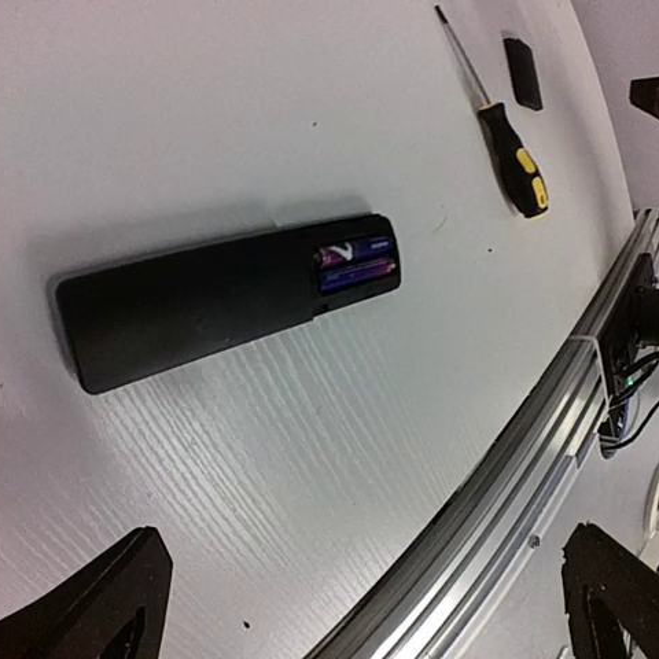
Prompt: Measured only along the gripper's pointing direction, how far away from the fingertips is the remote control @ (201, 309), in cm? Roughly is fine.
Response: 8 cm

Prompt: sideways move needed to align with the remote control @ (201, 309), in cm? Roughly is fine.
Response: left: 6 cm

